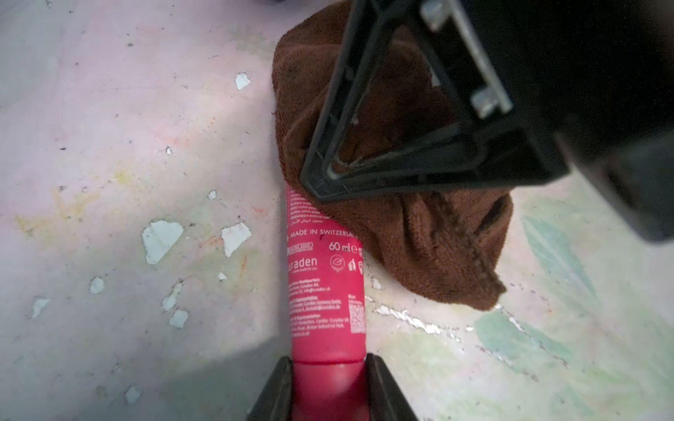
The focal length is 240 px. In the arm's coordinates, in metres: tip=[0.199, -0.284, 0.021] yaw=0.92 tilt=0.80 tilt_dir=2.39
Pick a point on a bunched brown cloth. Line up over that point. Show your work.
Bunched brown cloth: pixel (438, 241)
Where the gripper would land: (330, 357)
Offset right in the image: about 0.035 m
Offset up in the image: about 0.039 m
Image right, in the arm's axes = (cos(yaw), sin(yaw)) = (cos(0.92), sin(0.92)) = (0.606, 0.796)
Image up, in the arm's axes = (-sin(yaw), cos(yaw)) = (-0.796, 0.606)
Move = offset right * image right + offset up * image up = 0.035 * (0.606, 0.796) + 0.039 * (-0.796, 0.606) = (-0.010, 0.051) m
New position = tip + move = (0.199, -0.284) + (-0.010, 0.051) = (0.189, -0.233) m
Distance to move = sqrt((-0.010)^2 + 0.051^2) = 0.052 m
Lined up to begin with (within 0.02 m)? 0.052 >= 0.02, so no
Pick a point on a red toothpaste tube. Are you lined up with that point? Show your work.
Red toothpaste tube: pixel (327, 283)
Where the gripper would land: (330, 357)
Offset right in the image: about -0.002 m
Offset up in the image: about 0.026 m
Image right, in the arm's axes = (cos(yaw), sin(yaw)) = (cos(0.92), sin(0.92)) = (0.606, 0.796)
Image up, in the arm's axes = (-sin(yaw), cos(yaw)) = (-0.796, 0.606)
Move = offset right * image right + offset up * image up = -0.002 * (0.606, 0.796) + 0.026 * (-0.796, 0.606) = (-0.022, 0.014) m
New position = tip + move = (0.199, -0.284) + (-0.022, 0.014) = (0.177, -0.270) m
Distance to move = sqrt((-0.022)^2 + 0.014^2) = 0.026 m
Lined up (within 0.02 m)? 0.026 >= 0.02, so no
